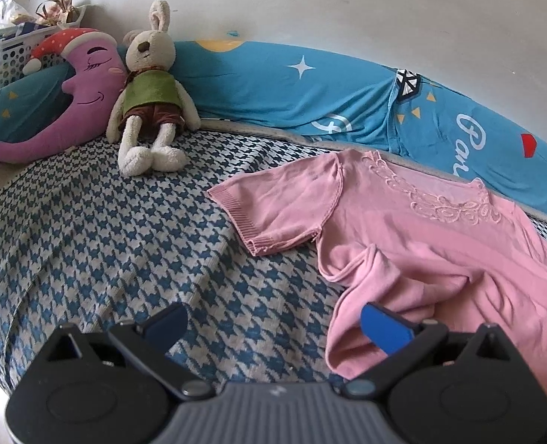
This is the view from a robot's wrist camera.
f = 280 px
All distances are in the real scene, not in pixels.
[INFO] line length the point at (217, 338) to the point at (177, 53): 565 millimetres
[INFO] sensor-to-point at (473, 134) distance: 441 millimetres
[INFO] the point at (444, 37) z-depth: 417 millimetres
